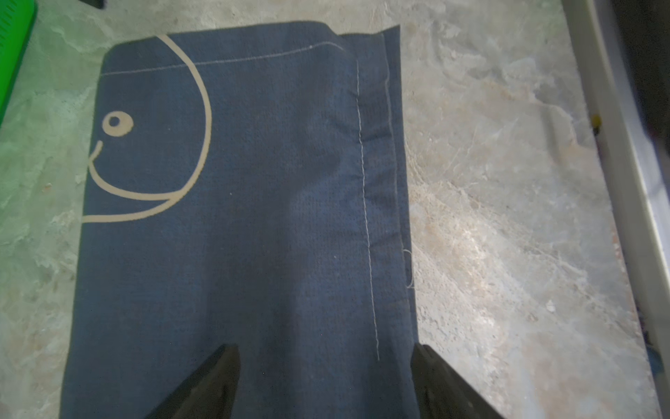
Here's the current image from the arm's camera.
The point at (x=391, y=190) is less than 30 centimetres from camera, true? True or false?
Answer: True.
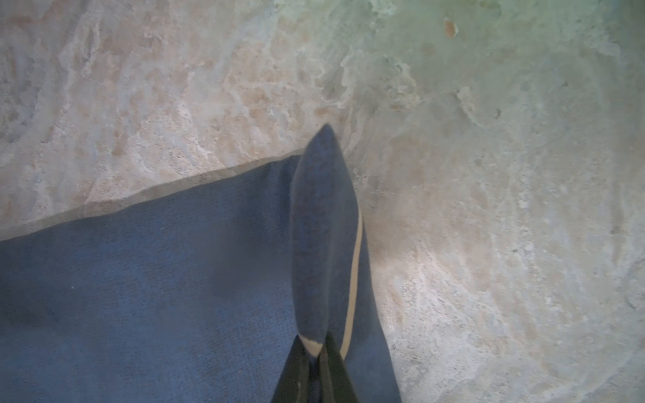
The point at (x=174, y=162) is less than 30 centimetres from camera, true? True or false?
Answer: True.
